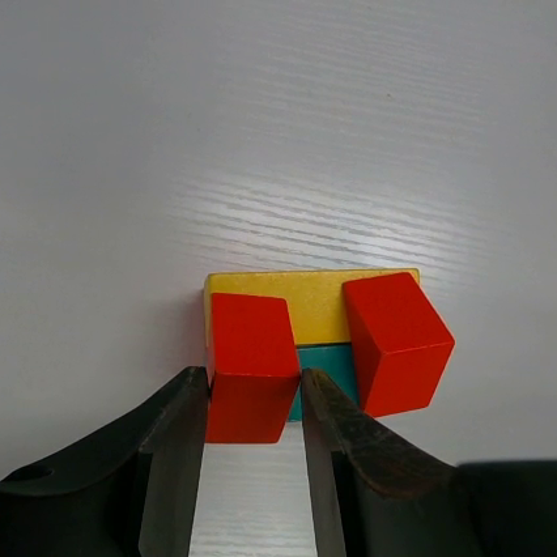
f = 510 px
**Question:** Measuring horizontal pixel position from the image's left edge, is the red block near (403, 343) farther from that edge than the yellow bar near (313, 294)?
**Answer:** Yes.

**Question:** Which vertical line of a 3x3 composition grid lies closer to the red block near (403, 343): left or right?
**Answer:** Right.

